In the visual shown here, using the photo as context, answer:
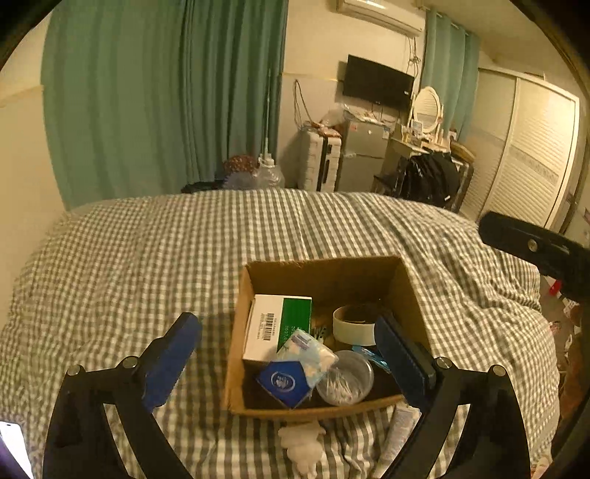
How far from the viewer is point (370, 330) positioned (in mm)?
258

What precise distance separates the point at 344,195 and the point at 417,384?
0.597 meters

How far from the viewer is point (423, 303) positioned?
13.91 inches

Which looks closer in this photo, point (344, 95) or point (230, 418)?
point (230, 418)

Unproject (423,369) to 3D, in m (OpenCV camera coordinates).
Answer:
(0.050, 0.043, 0.064)

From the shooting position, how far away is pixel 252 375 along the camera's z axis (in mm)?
253

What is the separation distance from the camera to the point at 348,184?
189.6cm

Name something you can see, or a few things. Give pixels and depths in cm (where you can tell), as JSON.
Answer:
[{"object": "tissue pack", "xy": [310, 354], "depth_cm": 20.4}, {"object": "open cardboard box", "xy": [406, 291], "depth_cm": 26.8}, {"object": "blue packet", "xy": [284, 381], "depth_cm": 20.1}, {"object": "tube", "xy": [400, 427], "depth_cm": 20.2}, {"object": "lit screen", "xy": [11, 446]}, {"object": "tape roll", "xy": [352, 324], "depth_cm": 26.5}]

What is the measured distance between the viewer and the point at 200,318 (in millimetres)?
345

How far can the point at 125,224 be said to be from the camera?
0.489 m

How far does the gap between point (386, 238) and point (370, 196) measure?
0.215m

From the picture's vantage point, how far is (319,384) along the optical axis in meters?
0.212

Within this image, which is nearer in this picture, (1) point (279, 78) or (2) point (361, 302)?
(2) point (361, 302)

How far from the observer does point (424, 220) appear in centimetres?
55.2

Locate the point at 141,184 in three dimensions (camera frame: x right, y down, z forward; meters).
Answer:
(-0.912, -0.426, 1.176)

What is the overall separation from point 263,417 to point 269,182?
60.63 inches

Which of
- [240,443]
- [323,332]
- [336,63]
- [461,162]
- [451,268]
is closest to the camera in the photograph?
[240,443]

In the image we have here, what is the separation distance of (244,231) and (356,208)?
11.13 inches
